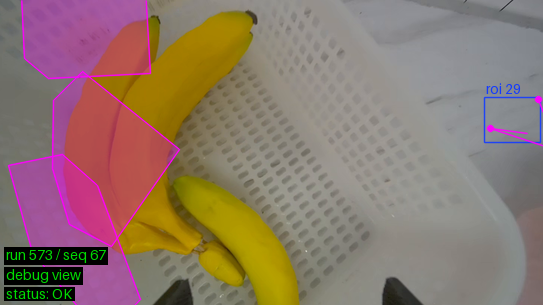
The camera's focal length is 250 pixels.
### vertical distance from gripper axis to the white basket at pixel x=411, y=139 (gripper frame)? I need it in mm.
14 millimeters up in the tool frame.

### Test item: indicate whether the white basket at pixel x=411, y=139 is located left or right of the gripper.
right

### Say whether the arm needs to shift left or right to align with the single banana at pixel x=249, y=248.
Pretty sure it's left.

